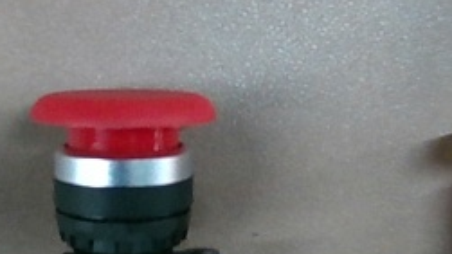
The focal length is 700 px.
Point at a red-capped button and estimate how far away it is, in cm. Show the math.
Location: (114, 125)
Edge pixels: (40, 123), (206, 123)
Apparent size = 206 − 40 = 166 px
Actual size ≈ 3.3 cm
Depth = focal length × actual size ÷ apparent size = 700 × 3.3 ÷ 166 = 13.9 cm
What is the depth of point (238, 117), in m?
0.161
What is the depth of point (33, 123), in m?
0.161
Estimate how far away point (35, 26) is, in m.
0.162
